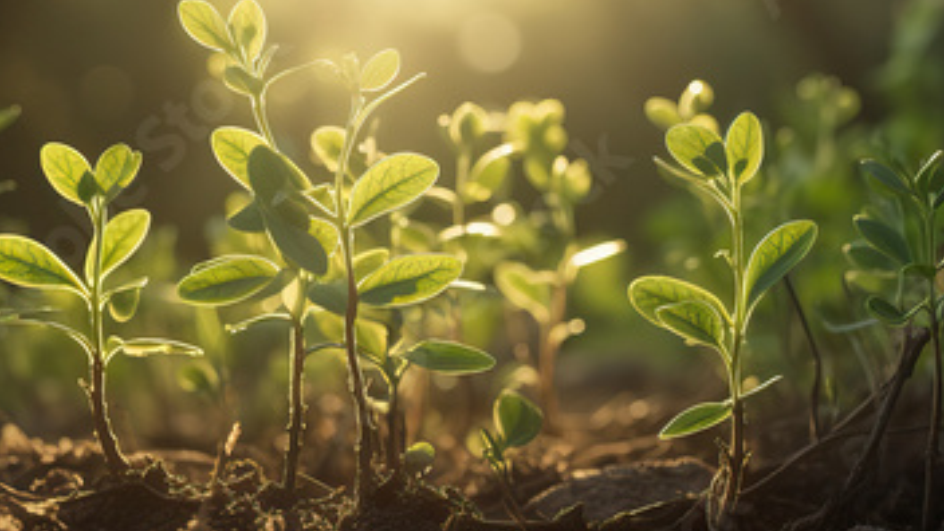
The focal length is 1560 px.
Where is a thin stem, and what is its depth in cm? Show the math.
Location: (100, 352)
Endpoints: (92, 210), (111, 470)
Span in the image = √((111 - 92)² + (470 - 210)²) = 261 px
Physical span ≈ 5.9 cm
Distance = focal length × physical span / span in the image = 1560 × 5.9 / 261 = 35.3 cm
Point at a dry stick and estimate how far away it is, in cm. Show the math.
Location: (880, 419)
Endpoints: (830, 516), (923, 328)
Span in the image = √((923 - 830)² + (516 - 328)²) = 210 px
Physical span ≈ 5.0 cm
Distance = focal length × physical span / span in the image = 1560 × 5.0 / 210 = 37.1 cm
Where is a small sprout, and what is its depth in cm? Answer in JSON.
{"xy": [709, 309], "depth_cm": 34.3}
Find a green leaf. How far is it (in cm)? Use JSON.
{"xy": [25, 264], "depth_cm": 34.5}
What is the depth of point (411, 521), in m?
0.349
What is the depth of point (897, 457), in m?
0.433
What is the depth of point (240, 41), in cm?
34.5
